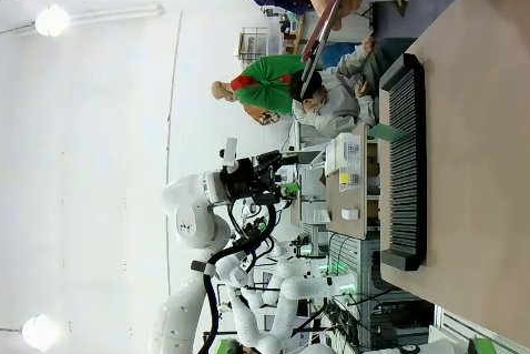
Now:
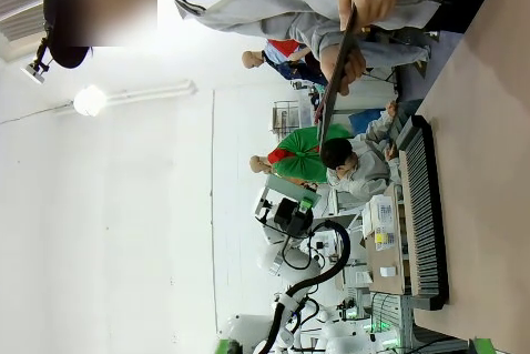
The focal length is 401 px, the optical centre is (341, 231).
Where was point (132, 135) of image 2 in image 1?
[93, 57]
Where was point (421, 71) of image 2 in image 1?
[401, 10]
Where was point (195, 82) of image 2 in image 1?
[163, 4]
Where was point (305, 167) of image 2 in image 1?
[269, 96]
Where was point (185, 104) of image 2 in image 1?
[150, 26]
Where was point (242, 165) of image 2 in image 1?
[203, 91]
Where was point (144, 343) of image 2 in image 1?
[95, 272]
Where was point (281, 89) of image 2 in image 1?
[250, 14]
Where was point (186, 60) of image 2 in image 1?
out of view
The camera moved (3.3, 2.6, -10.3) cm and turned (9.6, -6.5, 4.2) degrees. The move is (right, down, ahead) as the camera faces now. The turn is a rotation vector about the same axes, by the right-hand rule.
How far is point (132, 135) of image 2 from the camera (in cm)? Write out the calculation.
Match in image 1: (93, 57)
Lens distortion: too large to triangulate
Depth ≈ 531.1 cm
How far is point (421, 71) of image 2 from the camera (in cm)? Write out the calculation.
Match in image 1: (401, 10)
Lens distortion: too large to triangulate
Depth ≈ 388.6 cm
